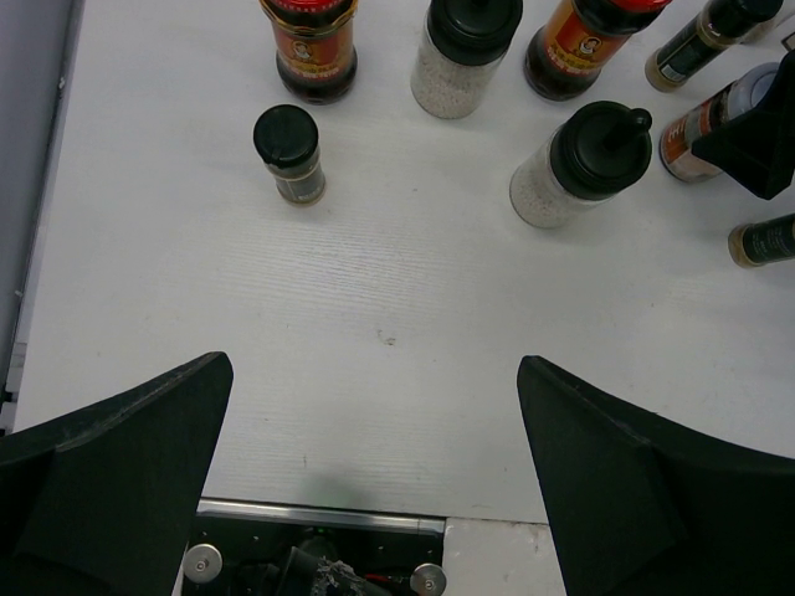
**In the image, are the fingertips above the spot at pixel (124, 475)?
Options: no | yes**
yes

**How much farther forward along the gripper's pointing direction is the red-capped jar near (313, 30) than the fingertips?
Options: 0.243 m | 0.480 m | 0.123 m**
0.243 m

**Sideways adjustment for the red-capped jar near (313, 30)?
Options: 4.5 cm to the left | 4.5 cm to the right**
4.5 cm to the left

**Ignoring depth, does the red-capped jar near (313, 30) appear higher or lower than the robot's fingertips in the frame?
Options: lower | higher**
higher

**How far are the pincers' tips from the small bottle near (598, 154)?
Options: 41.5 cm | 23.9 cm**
23.9 cm

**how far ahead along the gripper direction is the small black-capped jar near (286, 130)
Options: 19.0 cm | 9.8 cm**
19.0 cm

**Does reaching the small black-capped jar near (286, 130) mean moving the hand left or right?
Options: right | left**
left

